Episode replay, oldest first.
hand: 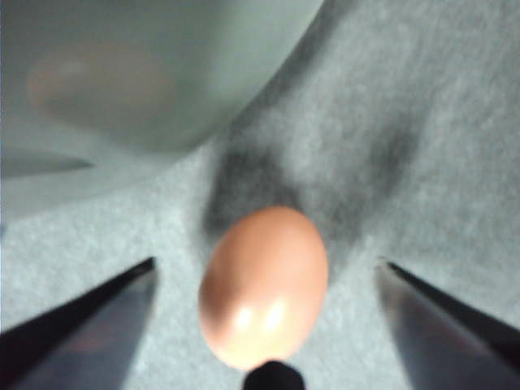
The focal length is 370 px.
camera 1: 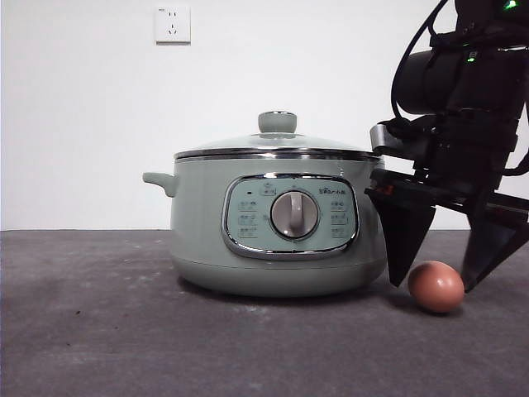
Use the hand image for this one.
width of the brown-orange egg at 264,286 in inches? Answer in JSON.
{"answer_in": 1.6}
